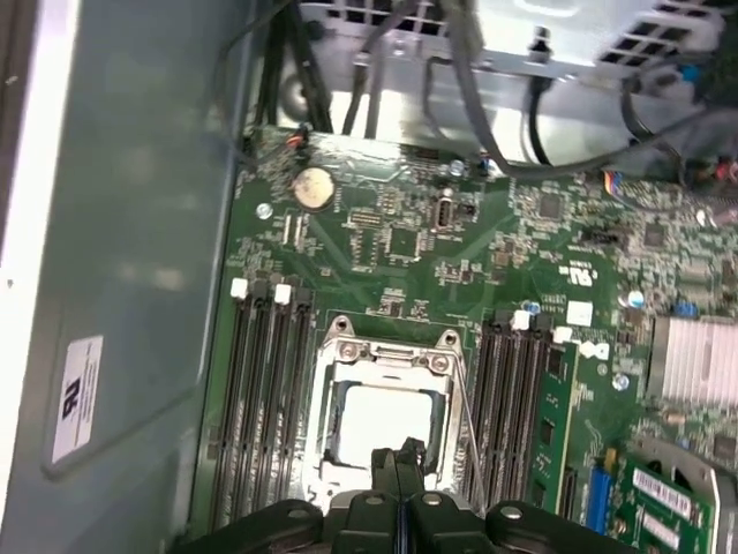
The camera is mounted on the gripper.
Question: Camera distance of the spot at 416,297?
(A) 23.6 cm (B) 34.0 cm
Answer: A

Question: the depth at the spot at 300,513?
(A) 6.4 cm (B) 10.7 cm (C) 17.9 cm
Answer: B

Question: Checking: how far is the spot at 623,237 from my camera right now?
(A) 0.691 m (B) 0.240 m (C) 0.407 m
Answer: B

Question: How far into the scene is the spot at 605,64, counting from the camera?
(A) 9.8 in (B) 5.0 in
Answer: A

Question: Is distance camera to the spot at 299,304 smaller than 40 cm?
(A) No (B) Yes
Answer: B

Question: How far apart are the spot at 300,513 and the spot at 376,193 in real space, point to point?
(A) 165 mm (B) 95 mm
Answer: A

